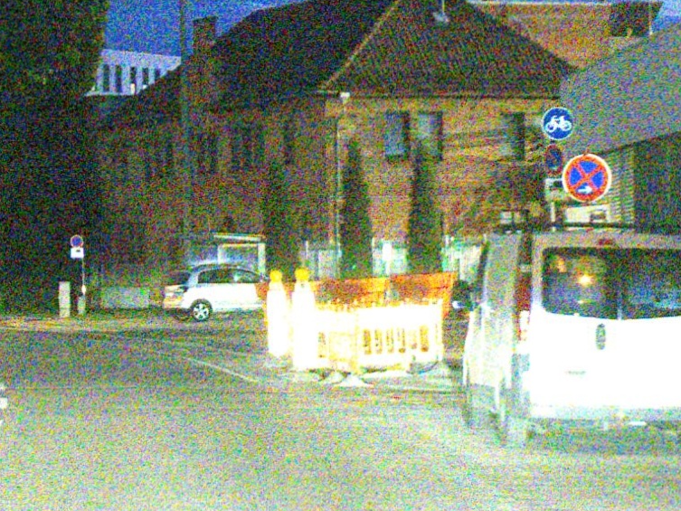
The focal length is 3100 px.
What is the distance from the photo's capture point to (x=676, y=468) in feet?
85.7

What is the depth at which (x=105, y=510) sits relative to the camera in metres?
20.5

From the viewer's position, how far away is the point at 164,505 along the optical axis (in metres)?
20.8

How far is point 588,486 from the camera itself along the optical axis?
23.6 m

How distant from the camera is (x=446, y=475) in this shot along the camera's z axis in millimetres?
24799

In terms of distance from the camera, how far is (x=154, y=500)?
70.1ft

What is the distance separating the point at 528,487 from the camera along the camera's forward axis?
920 inches

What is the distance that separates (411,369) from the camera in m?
45.2
